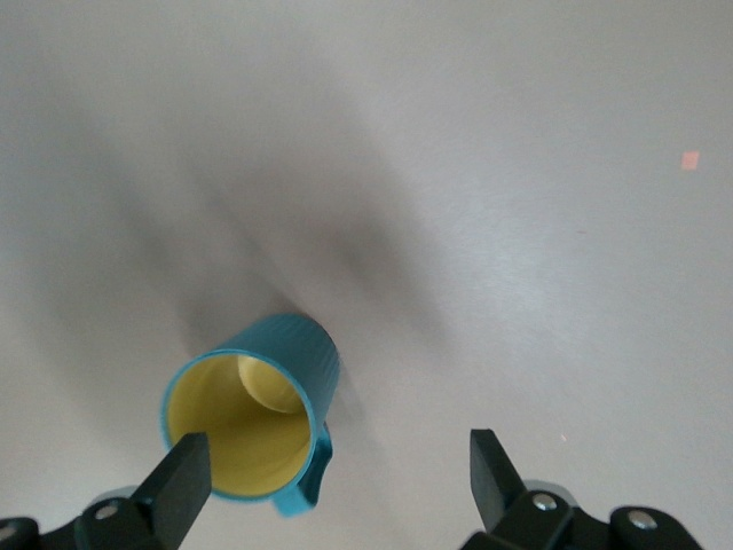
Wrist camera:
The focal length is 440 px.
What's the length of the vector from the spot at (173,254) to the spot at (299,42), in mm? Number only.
165
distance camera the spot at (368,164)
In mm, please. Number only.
288
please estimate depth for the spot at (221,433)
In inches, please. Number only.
10.3
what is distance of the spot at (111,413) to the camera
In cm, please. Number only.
32.9
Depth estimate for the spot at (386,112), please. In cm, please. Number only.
28.3
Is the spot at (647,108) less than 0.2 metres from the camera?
No
